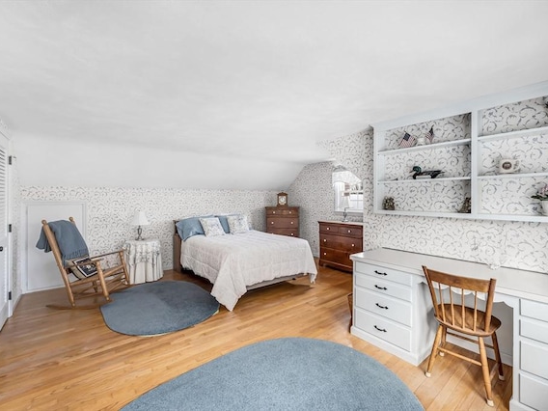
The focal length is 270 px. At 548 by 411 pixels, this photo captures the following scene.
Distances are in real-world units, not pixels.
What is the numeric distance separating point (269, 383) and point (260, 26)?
237 centimetres

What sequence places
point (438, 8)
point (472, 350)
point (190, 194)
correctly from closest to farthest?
point (438, 8) < point (472, 350) < point (190, 194)

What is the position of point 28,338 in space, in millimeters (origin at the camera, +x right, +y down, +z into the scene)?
(-2457, 1329, 2753)

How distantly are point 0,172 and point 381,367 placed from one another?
4.20m

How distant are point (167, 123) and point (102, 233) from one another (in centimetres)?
278

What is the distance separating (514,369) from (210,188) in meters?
5.33

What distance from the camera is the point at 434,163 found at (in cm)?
277

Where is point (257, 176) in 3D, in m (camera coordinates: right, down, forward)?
(-0.37, -0.66, 6.05)

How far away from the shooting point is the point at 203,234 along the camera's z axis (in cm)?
502

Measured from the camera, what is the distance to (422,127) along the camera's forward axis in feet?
9.40

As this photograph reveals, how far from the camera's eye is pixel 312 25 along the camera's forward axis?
1.35 metres

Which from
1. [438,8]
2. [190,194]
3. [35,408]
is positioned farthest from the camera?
[190,194]

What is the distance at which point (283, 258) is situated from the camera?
400 cm

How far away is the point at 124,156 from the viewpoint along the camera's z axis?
14.0 feet

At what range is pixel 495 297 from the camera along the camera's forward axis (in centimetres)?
186

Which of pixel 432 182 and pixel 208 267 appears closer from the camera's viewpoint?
pixel 432 182

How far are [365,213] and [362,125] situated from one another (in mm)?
1064

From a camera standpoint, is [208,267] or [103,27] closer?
[103,27]

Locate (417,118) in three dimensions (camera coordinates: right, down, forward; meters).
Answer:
(1.47, -0.89, 2.72)

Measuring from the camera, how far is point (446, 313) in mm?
2112

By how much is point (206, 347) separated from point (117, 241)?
3181 millimetres

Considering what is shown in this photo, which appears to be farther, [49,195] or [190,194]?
[190,194]

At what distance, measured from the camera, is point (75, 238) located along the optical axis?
3.71 m
